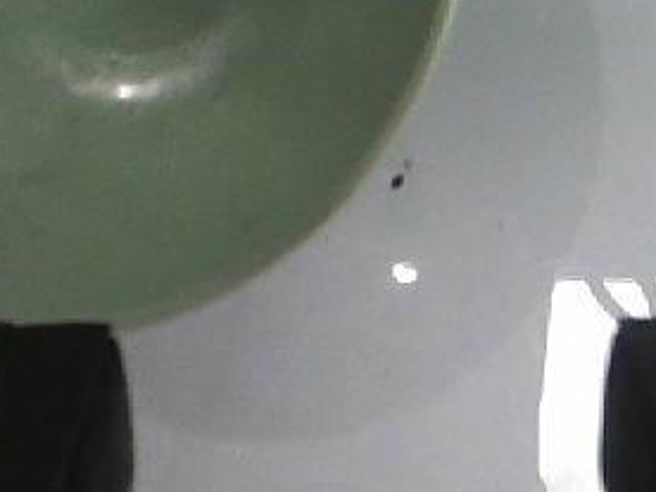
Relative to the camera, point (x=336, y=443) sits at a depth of 0.244 metres.
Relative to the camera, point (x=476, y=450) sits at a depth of 0.241 metres.
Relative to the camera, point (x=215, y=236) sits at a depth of 0.197 metres.
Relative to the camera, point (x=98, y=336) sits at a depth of 0.108 metres.
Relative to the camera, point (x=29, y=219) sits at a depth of 0.215 metres.
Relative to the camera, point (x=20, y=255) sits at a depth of 0.205 metres.
